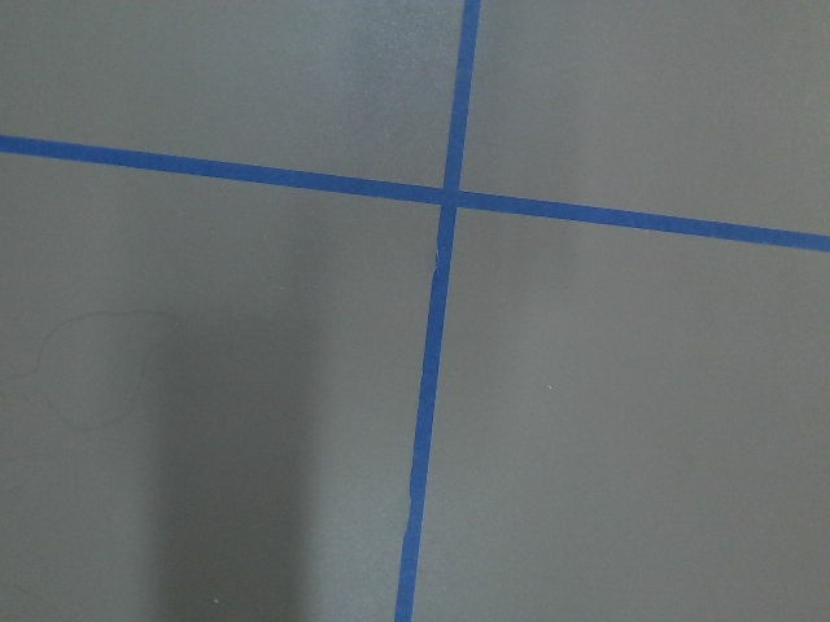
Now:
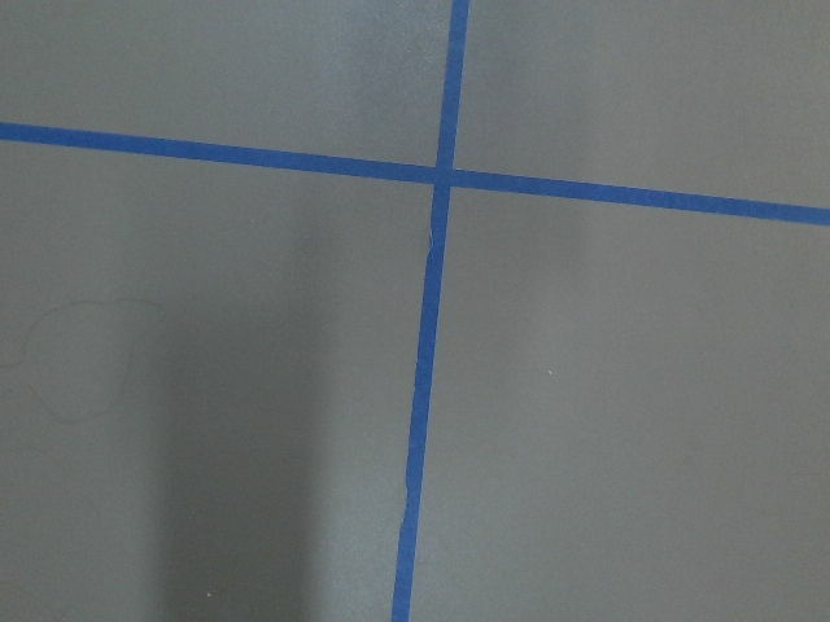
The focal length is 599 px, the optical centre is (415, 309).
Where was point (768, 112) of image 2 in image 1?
[760, 141]
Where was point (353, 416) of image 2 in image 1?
[359, 428]
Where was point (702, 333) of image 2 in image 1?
[695, 352]
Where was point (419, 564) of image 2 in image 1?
[421, 572]
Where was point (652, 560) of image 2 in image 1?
[646, 570]
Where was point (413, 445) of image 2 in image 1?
[416, 456]
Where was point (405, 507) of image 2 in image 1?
[408, 516]
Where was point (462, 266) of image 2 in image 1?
[466, 283]
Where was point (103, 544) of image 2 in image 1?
[112, 550]
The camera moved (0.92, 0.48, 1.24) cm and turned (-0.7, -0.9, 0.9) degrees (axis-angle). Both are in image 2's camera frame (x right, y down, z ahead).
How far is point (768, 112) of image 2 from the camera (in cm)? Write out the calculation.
Same point in image 1: (760, 141)
Lens distortion: small
Corrected for the turn = (760, 141) rotated by (0.7, 0.9, -0.9) degrees = (771, 126)
Shift in y = 126 - 112 = 14 px
Pixels from centre = 126 - 309 = -183 px
Depth = (focal length * move down - pixels from centre * move ahead) / shift = (599 * 0.48 - (-183) * 1.24) / 14 = (287.52 - (-226.92)) / 14 = 514.44 / 14 = 36.7 cm
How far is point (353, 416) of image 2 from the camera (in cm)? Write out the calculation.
Same point in image 1: (359, 428)
Lens distortion: small
Corrected for the turn = (359, 428) rotated by (0.7, 0.9, -0.9) degrees = (370, 421)
Shift in x = 370 - 353 = 17 px
Pixels from centre = 370 - 415 = -45 px
Depth = (focal length * move right - pixels from centre * move ahead) / shift = (599 * 0.92 - (-45) * 1.24) / 17 = (551.08 - (-55.8)) / 17 = 606.88 / 17 = 35.7 cm
